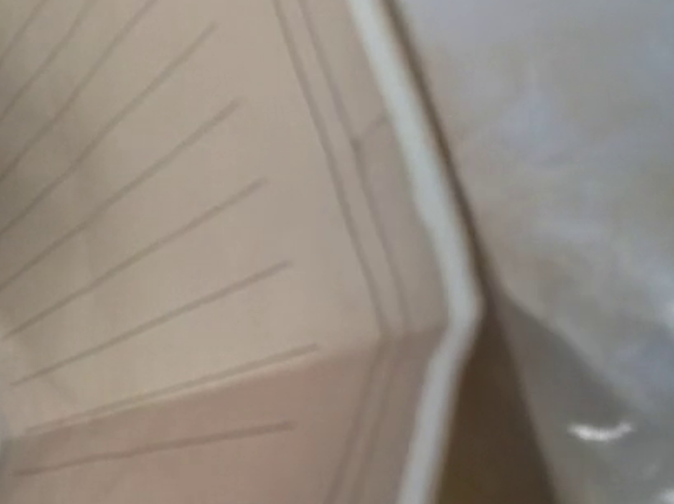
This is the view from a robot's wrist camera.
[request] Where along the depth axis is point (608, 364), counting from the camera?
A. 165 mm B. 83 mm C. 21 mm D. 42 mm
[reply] B.
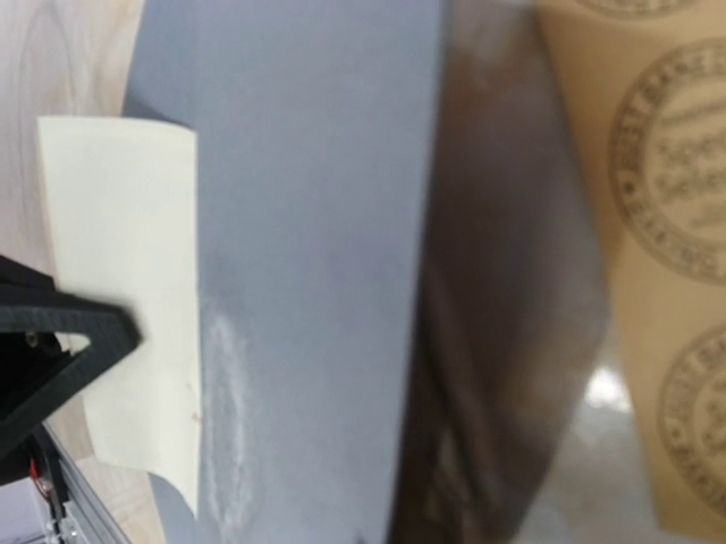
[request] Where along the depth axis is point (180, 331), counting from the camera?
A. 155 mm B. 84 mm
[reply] A.
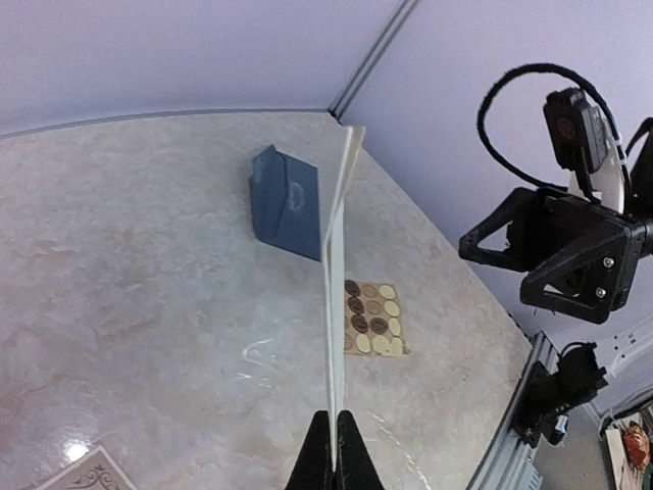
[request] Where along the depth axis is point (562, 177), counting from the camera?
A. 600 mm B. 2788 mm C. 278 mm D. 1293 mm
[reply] A.
